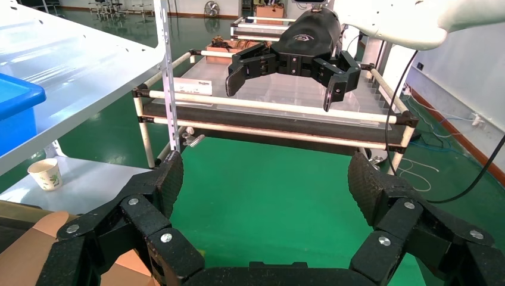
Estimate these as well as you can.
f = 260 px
- camera to the paper cup seen at [44, 169] distance pls
Report lengths in m.
- Roughly 0.767m.
- Before I go further, how long is the paper cup seen at [44, 169]? Report lengths in m.
- Roughly 0.095m at its longest.
